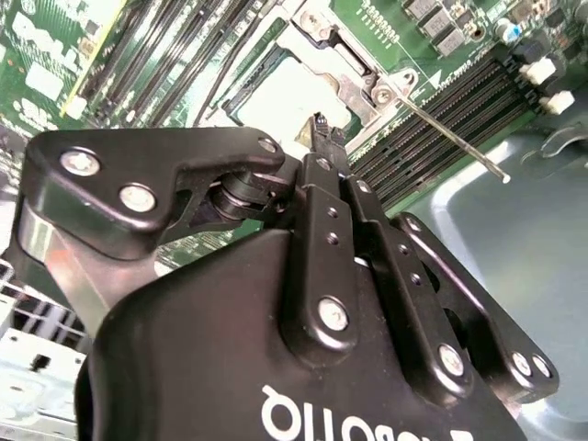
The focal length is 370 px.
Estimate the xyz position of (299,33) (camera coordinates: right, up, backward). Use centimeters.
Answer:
(0.3, 7.6, -14.8)

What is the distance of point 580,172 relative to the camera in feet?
0.507

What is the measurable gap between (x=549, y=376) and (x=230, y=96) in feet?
0.511

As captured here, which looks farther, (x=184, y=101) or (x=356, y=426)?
(x=184, y=101)

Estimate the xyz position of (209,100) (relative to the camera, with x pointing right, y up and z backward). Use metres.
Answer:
(-0.038, 0.055, -0.170)

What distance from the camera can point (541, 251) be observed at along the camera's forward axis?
151mm

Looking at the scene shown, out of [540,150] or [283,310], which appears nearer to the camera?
[283,310]

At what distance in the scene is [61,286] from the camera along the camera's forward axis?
0.074 meters

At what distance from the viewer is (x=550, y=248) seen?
0.149 m

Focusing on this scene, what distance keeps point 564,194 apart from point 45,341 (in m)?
0.254

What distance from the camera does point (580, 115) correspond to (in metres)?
0.165

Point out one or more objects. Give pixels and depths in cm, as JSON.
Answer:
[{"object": "thin locking lever", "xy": [455, 138], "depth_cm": 13.3}, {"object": "pale cpu", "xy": [303, 87], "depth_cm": 16.2}]

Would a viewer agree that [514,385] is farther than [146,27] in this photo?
No

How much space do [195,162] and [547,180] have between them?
0.520ft

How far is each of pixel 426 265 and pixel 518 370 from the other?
38 millimetres

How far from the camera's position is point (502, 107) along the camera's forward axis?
17.3 cm

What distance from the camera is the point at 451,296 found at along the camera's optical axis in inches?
4.29

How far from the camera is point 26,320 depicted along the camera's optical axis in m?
0.227
